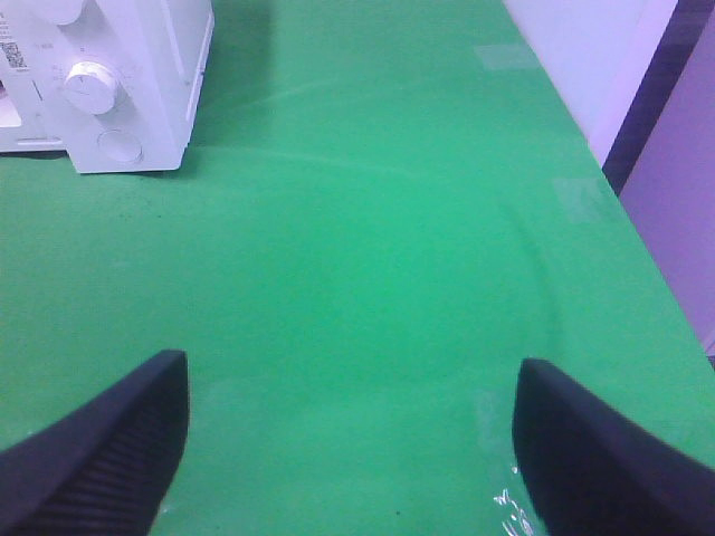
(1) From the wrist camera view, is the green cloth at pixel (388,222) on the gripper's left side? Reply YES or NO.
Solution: NO
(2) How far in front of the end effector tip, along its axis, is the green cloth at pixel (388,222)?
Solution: 35.4 centimeters.
